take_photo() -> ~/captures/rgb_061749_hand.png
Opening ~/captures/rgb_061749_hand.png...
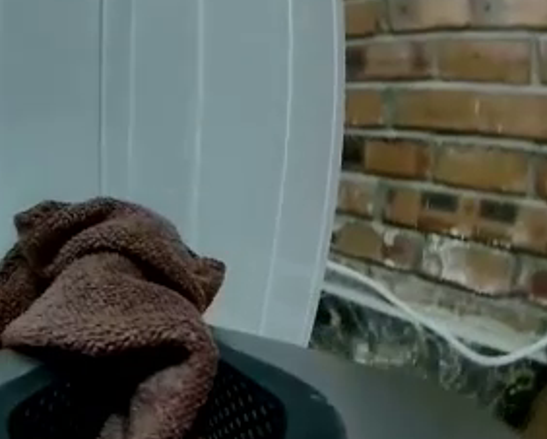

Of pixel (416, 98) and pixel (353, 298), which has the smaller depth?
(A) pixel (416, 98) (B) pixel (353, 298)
A
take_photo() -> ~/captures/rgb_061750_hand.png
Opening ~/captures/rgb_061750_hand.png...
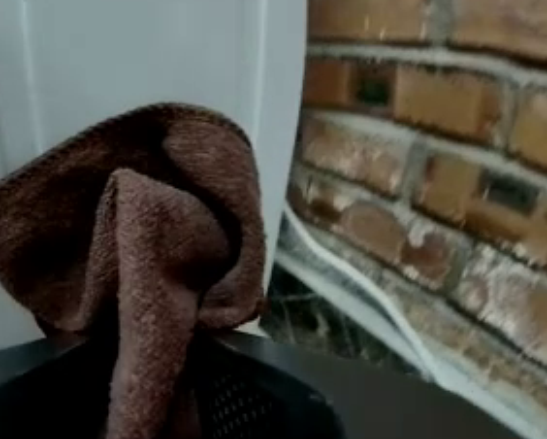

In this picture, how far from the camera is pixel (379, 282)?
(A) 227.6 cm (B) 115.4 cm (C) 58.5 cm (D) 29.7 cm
D
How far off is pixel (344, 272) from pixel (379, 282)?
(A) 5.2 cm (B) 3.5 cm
B
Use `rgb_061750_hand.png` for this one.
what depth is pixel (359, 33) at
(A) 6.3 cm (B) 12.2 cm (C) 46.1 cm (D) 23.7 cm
D
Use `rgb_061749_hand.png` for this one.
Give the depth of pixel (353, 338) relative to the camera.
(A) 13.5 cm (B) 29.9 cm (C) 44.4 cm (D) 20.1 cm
C
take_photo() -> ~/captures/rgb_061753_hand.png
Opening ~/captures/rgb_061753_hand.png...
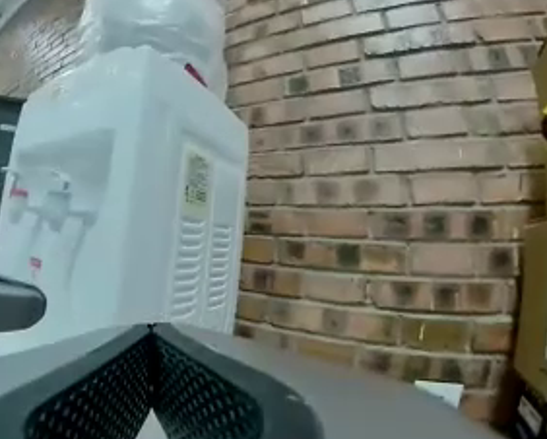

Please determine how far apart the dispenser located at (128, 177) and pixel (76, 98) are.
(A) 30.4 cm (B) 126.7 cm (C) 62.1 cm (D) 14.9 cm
D
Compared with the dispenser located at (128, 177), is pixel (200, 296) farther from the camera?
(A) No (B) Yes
B
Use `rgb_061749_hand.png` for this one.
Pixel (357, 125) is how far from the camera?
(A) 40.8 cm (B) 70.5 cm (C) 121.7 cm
A
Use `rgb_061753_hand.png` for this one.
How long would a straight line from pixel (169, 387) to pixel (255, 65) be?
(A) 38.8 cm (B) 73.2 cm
B
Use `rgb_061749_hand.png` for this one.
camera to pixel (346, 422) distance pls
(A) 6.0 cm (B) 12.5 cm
A
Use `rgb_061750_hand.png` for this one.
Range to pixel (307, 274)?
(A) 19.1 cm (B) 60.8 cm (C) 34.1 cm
C
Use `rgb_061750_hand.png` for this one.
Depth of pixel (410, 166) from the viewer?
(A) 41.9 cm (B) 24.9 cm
B
